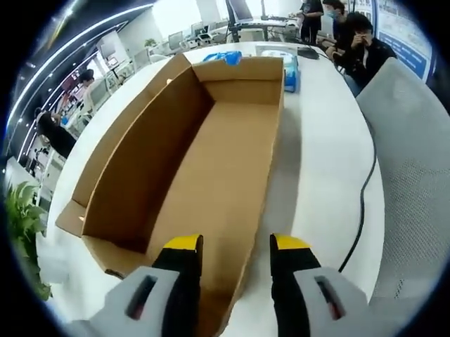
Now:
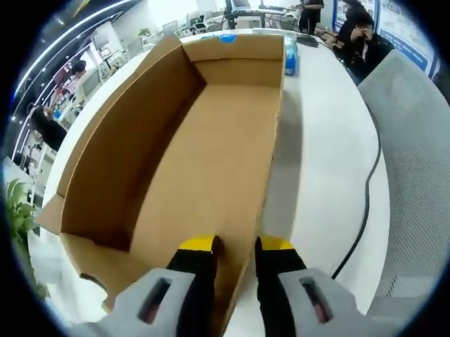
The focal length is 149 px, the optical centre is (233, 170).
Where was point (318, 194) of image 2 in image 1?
[315, 200]
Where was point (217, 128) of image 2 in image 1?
[226, 144]
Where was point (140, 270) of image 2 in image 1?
hidden
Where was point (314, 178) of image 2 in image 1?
[312, 187]
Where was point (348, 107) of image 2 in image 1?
[346, 118]
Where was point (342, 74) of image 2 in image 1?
[342, 87]
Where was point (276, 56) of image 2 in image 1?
[276, 77]
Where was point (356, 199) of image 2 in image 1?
[352, 204]
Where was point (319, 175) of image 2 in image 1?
[316, 183]
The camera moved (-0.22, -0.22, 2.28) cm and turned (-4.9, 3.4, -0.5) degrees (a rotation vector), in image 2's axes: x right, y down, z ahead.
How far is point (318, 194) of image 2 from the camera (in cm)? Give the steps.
Same point in image 1: (315, 200)
Lens distortion: too large to triangulate
Depth by eye: about 12.8 cm
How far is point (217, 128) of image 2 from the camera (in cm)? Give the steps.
Same point in image 1: (226, 144)
Lens distortion: small
With the camera's turn undone = (226, 144) rotated by (4.9, -3.4, 0.5) degrees = (217, 130)
Parallax in y = 130 - 128 = 2 px, too small to triangulate
Depth by eye: about 17.5 cm
